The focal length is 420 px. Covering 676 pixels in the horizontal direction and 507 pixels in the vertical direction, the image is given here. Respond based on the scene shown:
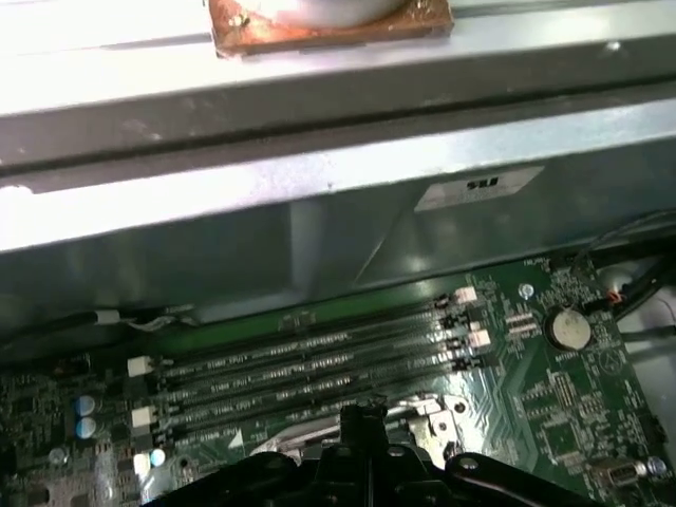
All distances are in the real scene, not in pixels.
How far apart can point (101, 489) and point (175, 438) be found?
1.39 inches

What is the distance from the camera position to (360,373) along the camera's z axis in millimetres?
198

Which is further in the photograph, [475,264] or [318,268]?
[475,264]

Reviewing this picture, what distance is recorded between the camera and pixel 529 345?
211mm

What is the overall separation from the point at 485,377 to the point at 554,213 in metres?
0.09

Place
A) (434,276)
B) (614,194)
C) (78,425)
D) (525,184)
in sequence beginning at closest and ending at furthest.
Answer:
1. (525,184)
2. (614,194)
3. (78,425)
4. (434,276)

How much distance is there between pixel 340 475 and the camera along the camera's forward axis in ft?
0.32

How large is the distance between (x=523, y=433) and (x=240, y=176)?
199mm

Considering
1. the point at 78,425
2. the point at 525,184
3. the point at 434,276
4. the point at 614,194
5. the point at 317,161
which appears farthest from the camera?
the point at 434,276

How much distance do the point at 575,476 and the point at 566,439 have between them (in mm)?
16

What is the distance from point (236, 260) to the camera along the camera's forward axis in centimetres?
12.7

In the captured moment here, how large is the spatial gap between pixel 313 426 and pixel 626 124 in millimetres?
166

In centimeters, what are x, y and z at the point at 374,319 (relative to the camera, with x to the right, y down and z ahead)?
(1.8, 2.9, 20.5)

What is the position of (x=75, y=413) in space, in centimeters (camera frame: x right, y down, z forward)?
(-11.4, 6.7, 18.1)

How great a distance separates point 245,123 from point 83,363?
0.18m

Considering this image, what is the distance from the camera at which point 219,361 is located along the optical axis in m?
0.19

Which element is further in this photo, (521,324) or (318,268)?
(521,324)

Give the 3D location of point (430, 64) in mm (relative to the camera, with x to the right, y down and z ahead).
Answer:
(14, -30, 64)

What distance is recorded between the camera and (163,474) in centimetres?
17.9

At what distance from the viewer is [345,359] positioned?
0.20 metres

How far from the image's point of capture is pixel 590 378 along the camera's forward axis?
210 mm

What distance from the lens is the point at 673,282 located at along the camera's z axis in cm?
24.5

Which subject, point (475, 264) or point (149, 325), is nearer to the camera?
point (149, 325)
